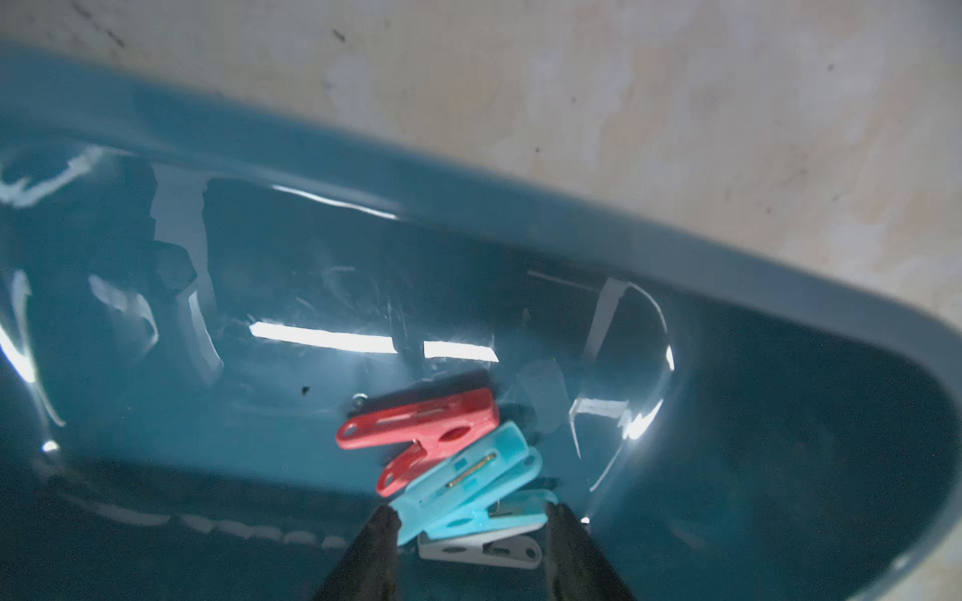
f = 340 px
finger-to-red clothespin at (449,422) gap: 1 inch
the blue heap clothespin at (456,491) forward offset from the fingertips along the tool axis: 1 inch
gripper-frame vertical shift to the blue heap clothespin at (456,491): 2.3 cm down
